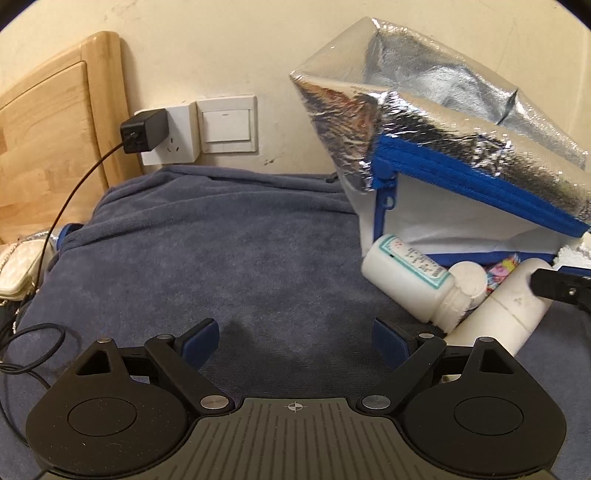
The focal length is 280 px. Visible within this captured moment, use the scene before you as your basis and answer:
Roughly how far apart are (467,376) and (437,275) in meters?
0.114

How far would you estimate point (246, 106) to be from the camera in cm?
33.9

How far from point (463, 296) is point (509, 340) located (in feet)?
0.150

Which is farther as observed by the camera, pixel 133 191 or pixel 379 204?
pixel 133 191

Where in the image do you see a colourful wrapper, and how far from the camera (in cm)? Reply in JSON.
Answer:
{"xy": [500, 269], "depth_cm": 18.9}

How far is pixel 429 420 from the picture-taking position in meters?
0.048

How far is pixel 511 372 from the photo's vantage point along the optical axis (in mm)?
61

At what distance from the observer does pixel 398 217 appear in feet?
0.577

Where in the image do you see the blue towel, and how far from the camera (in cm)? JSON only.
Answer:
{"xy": [221, 251], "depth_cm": 23.0}

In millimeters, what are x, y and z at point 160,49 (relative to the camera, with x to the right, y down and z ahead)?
(-190, -290, 274)

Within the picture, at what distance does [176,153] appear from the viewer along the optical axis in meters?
0.350

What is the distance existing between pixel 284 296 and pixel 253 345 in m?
0.045

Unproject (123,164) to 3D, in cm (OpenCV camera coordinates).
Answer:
(-25.7, -13.5, 34.0)

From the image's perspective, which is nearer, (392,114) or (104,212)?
(392,114)

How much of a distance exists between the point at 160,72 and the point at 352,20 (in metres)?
0.277

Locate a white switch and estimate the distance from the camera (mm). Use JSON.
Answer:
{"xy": [227, 123], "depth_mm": 354}

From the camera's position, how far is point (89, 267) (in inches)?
8.14

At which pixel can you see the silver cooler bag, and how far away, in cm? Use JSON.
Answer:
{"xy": [443, 122], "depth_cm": 11.2}

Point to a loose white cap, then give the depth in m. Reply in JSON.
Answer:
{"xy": [469, 282], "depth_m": 0.178}

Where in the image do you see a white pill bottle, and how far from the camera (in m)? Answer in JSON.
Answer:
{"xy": [402, 277], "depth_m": 0.173}

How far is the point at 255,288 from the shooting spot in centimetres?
20.2

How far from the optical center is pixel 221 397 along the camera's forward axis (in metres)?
0.062
